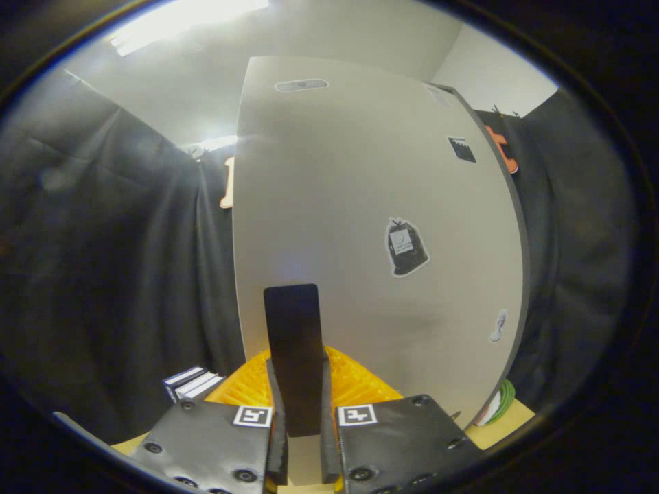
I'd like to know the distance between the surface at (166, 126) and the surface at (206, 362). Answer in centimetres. 125.6 cm
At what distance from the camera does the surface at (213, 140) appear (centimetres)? 85.4 cm
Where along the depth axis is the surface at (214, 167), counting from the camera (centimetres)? 89.9 cm
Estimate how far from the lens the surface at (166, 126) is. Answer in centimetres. 63.7 cm
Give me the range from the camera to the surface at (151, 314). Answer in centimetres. 59.6 cm
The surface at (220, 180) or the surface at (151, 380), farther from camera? the surface at (220, 180)
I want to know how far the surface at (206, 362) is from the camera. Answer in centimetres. 80.7 cm
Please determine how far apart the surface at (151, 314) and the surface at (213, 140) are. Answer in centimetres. 92.1 cm
